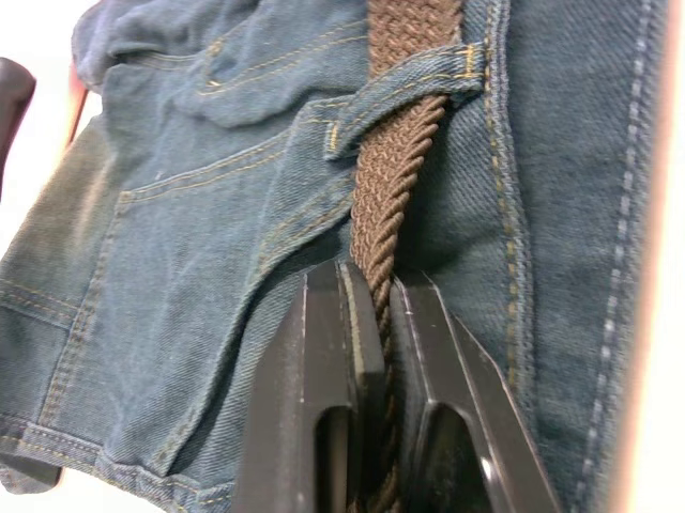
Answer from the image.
distance camera the point at x=394, y=73
9.7 cm
Work out whether the point at x=460, y=231 or the point at x=292, y=29 is the more distant one.
the point at x=292, y=29
Tell me how far into the scene the point at x=483, y=323 sits, measured from the camera.
8.6 cm
camera to the point at x=590, y=22 distance pls
8.8 cm
Check: the point at x=578, y=400 nearer than 10 cm to camera? (Y/N)
Y
What distance is the point at x=496, y=304 from the camera at?
8.5 cm
Distance of the point at x=460, y=231 relative to the point at x=394, y=73?
4.0 cm
